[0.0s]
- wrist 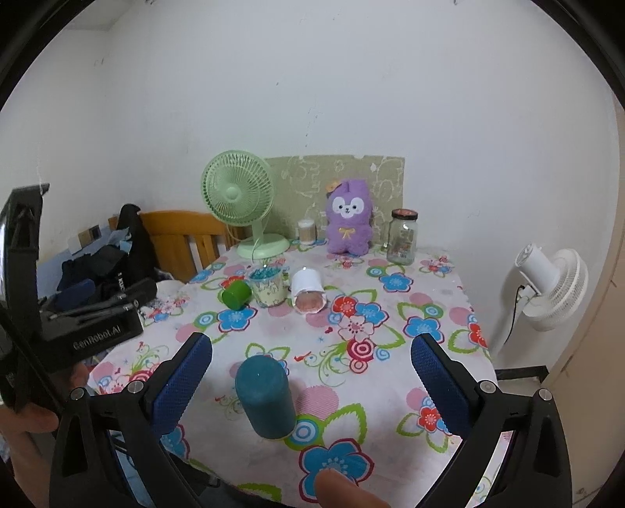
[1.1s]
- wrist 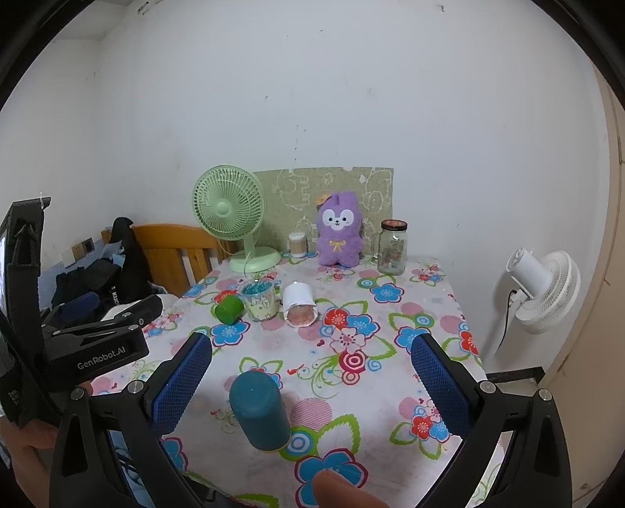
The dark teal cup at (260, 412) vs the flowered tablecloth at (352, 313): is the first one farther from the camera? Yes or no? No
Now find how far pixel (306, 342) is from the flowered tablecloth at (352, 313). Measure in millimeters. Around 129 mm
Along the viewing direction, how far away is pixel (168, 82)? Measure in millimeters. Around 651 mm
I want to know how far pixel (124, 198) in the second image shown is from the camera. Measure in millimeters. Around 940 mm
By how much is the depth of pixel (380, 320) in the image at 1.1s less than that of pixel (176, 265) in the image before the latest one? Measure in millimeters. 571 mm
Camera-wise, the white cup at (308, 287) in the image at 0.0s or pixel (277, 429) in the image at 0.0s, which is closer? Pixel (277, 429) in the image at 0.0s
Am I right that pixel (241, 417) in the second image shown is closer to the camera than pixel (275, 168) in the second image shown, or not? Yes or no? Yes
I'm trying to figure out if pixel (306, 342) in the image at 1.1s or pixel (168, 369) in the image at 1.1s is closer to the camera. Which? Pixel (168, 369) in the image at 1.1s
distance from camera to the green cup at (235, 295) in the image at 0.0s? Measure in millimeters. Around 480 mm
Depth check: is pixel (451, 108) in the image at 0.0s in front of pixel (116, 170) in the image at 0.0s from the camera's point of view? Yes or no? Yes
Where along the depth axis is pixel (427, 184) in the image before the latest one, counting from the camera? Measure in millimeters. Around 651 mm
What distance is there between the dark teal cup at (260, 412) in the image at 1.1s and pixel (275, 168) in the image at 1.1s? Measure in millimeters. Around 724 mm
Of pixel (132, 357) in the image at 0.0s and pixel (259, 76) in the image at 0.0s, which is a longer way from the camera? Pixel (259, 76) in the image at 0.0s
